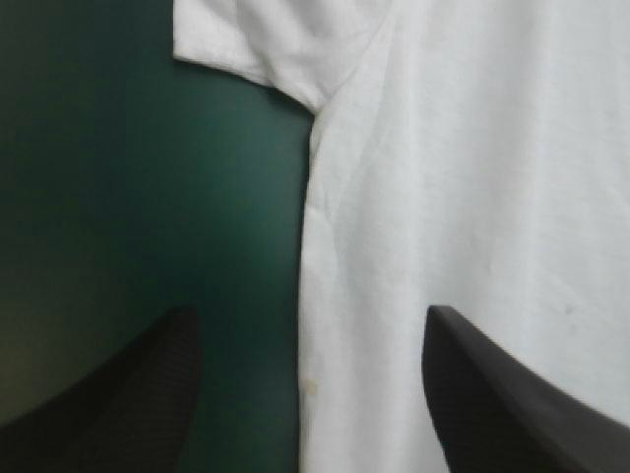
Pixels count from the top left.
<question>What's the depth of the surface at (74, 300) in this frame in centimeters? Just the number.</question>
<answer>17.8</answer>
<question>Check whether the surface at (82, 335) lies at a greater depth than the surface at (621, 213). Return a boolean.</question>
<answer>false</answer>
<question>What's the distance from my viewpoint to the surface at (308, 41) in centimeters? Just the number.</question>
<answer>20.2</answer>
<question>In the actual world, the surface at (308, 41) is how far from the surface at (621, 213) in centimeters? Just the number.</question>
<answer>15.6</answer>
